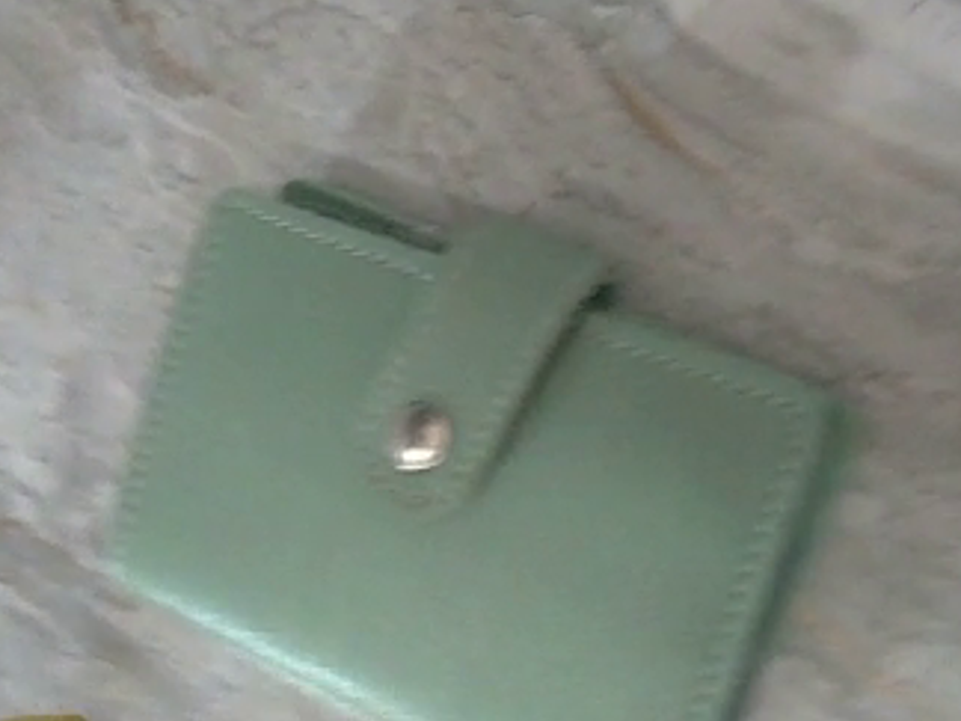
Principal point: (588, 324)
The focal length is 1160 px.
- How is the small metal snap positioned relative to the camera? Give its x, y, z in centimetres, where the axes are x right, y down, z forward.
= -2.5, 1.7, 17.1
